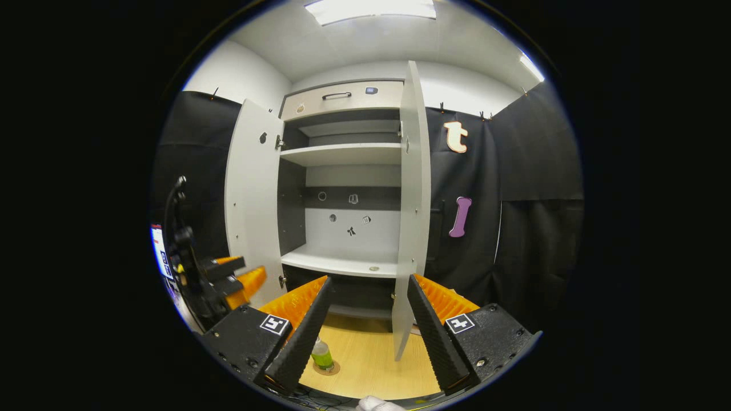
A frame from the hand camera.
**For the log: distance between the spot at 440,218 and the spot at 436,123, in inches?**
28.7 inches

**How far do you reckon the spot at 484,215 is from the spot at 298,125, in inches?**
48.6 inches

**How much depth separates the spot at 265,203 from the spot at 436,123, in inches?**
13.8 inches

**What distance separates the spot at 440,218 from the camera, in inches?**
39.2 inches

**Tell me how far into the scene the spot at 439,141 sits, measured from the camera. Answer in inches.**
36.4 inches

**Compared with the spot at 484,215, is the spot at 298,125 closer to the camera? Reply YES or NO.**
YES

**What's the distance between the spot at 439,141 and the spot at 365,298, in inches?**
43.2 inches

